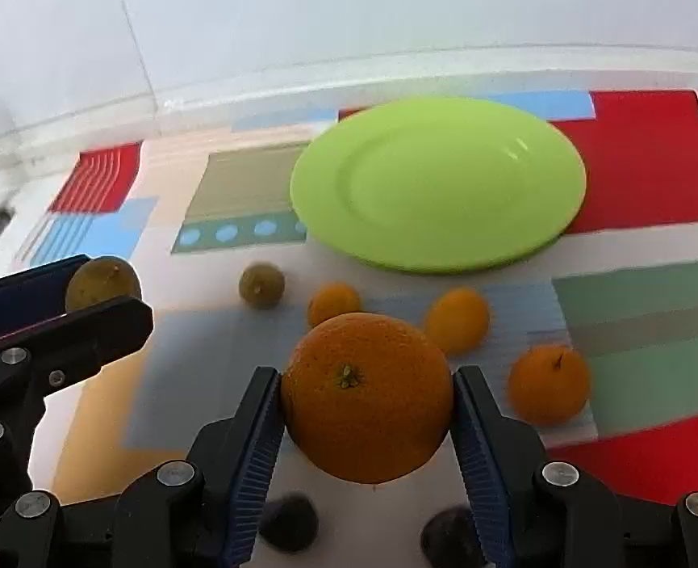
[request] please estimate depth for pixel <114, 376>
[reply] 28.6 cm
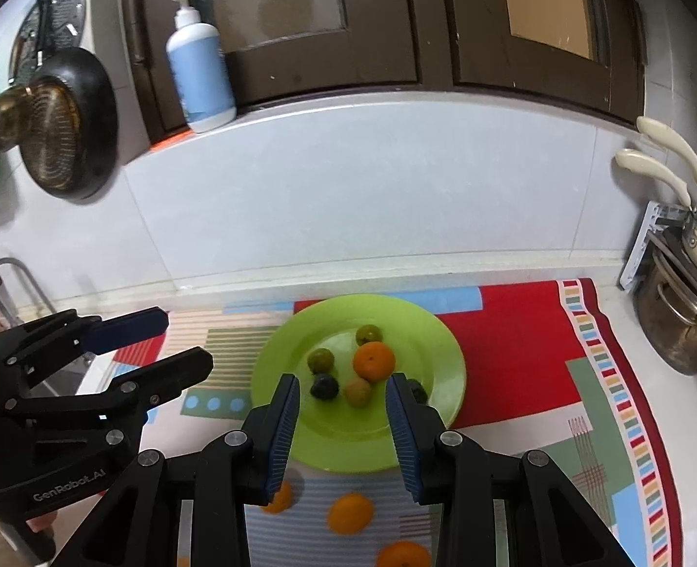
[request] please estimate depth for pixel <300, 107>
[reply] 27.5 cm
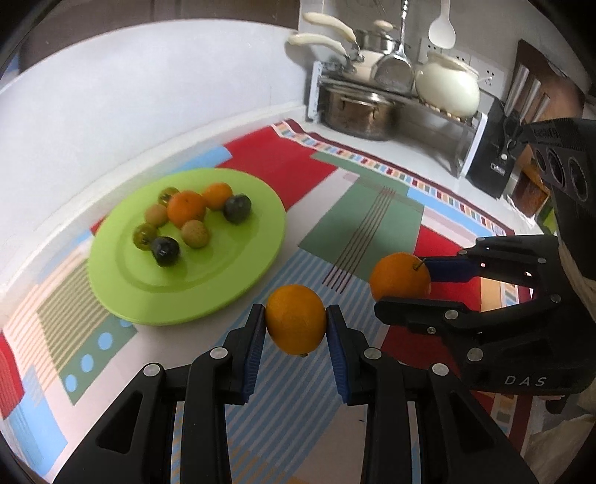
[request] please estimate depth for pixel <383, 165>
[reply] 37.4 cm
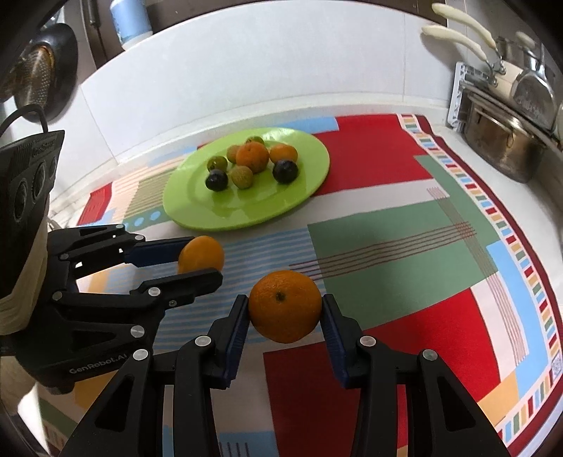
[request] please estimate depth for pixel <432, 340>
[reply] 12.4 cm
